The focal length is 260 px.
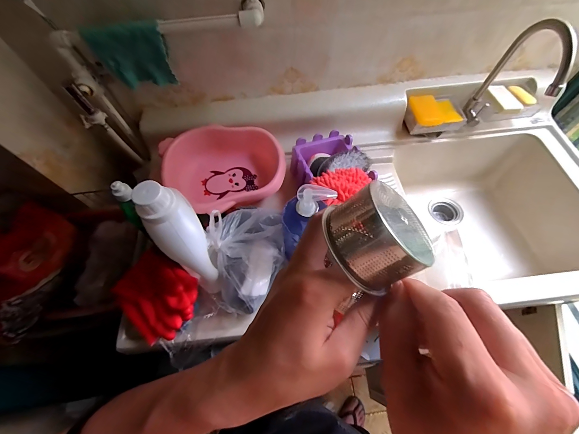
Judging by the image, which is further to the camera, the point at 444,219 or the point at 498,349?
the point at 444,219

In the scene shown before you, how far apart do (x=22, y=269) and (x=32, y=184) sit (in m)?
0.206

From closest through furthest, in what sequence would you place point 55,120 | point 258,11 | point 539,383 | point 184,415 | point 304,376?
point 539,383 → point 304,376 → point 184,415 → point 258,11 → point 55,120

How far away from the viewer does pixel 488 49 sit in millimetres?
694

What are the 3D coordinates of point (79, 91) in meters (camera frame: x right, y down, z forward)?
(-0.424, -0.253, 0.530)

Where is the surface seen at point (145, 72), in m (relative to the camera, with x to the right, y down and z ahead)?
(-0.313, -0.314, 0.572)

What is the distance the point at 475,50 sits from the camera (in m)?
0.695

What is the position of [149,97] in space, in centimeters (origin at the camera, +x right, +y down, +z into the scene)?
(-37.2, -31.7, 69.8)

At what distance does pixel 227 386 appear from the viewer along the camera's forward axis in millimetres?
175

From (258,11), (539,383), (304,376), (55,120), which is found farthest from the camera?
(55,120)

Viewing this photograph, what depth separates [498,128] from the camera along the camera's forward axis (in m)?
0.781

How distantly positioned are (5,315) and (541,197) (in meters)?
1.389

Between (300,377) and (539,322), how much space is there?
106.3cm

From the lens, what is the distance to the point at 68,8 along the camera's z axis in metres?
0.522

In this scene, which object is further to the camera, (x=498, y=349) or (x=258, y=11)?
(x=258, y=11)

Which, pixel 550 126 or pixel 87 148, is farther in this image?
pixel 550 126

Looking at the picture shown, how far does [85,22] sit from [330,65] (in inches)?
20.30

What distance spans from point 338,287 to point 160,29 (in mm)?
593

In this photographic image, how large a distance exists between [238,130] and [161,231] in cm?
36.0

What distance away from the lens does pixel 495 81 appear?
777mm

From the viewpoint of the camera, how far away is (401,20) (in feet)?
2.031

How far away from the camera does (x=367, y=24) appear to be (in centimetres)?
60.9

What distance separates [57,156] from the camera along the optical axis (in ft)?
2.022
